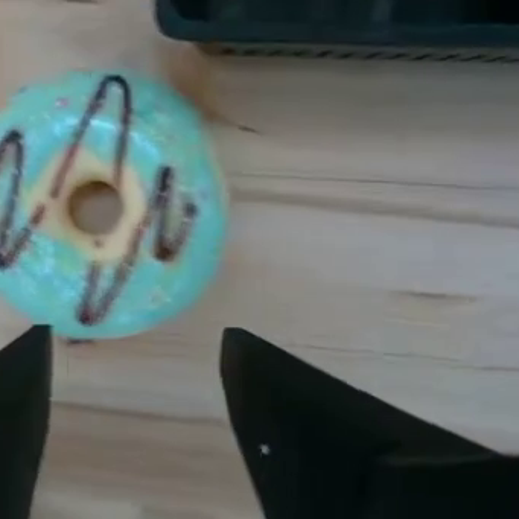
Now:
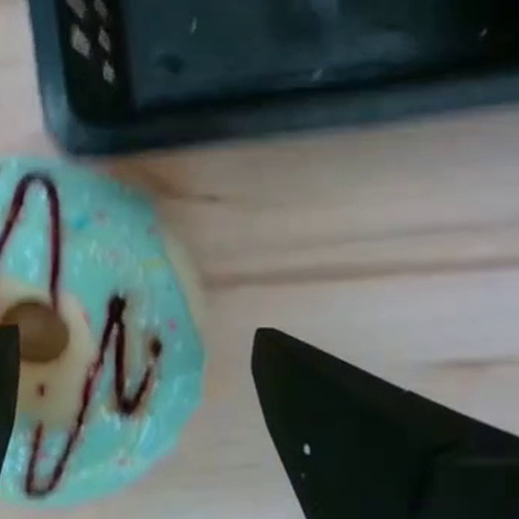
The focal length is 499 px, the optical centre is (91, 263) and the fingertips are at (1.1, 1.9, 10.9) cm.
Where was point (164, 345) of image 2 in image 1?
[198, 210]
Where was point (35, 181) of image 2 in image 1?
[114, 81]
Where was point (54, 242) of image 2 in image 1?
[123, 126]
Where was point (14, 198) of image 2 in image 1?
[97, 92]
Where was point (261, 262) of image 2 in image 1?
[277, 185]
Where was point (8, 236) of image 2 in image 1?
[90, 119]
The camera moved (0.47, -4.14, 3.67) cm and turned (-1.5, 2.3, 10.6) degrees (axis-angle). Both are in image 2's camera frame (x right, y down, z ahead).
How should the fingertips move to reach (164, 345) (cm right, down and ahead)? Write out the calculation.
In image 1: (198, 210)
Lens distortion: small
Without the rotation = (198, 210) rotated by (1.5, -2.3, -10.6) degrees = (165, 180)
Shift in y = 180 − 345 = -165 px
Pixels from centre = 180 − 263 = -83 px
Depth = (focal length × move down − pixels from centre × move ahead) ÷ shift = (499 × (-4.14) − (-83) × 3.67) ÷ (-165) = (-2065.86 − (-304.61)) ÷ (-165) = -1761.25 ÷ (-165) = 10.7 cm
Right of the camera = (x − centre x) × depth ÷ focal length = (164 − 91) × 10.7 ÷ 499 = 1.6 cm
Down from the camera = (y − centre y) × depth ÷ focal length = (345 − 263) × 10.7 ÷ 499 = 1.8 cm
Offset = (right, down, depth) − fingertips = (1.6, 1.8, 10.7) − (1.1, 1.9, 10.9) = (0.5, -0.1, -0.2) cm
Between the fingers? yes
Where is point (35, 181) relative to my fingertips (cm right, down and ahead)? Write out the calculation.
In image 1: (114, 81)
Lens distortion: small
Without the rotation = (114, 81) rotated by (1.5, -2.3, -10.6) degrees = (59, 67)
Shift in y = 67 − 181 = -114 px
Pixels from centre = 67 − 263 = -196 px
Depth = (focal length × move down − pixels from centre × move ahead) ÷ shift = (499 × (-4.14) − (-196) × 3.67) ÷ (-114) = (-2065.86 − (-719.32)) ÷ (-114) = -1346.54 ÷ (-114) = 11.8 cm
Right of the camera = (x − centre x) × depth ÷ focal length = (35 − 91) × 11.8 ÷ 499 = -1.3 cm
Down from the camera = (y − centre y) × depth ÷ focal length = (181 − 263) × 11.8 ÷ 499 = -1.9 cm
Offset = (right, down, depth) − fingertips = (-1.3, -1.9, 11.8) − (1.1, 1.9, 10.9) = (-2.4, -3.8, 0.9) cm
Between the fingers? no
